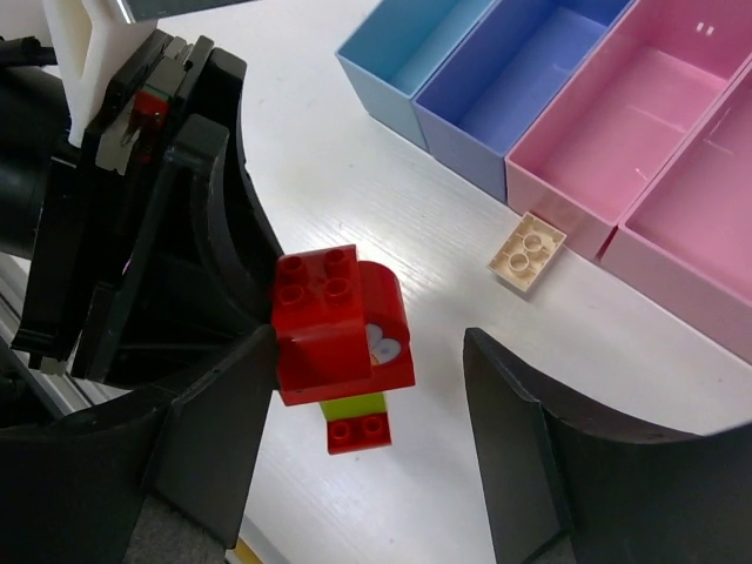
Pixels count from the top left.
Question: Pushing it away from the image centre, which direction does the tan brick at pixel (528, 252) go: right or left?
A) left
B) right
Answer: B

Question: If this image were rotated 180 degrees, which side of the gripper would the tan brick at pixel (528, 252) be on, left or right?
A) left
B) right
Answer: A

